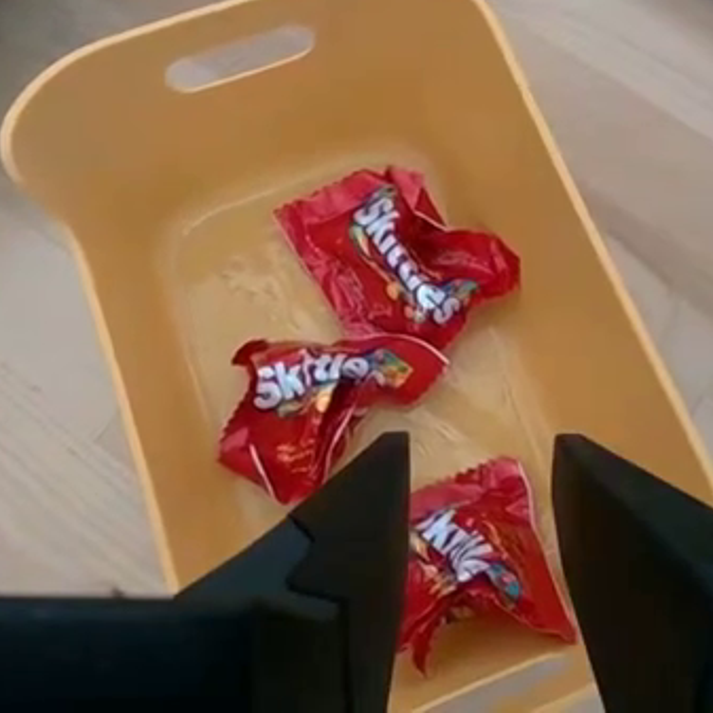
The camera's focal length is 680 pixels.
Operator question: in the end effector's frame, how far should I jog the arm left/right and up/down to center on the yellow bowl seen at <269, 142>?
6.6 cm left, 3.5 cm up

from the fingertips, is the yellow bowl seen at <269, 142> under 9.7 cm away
No

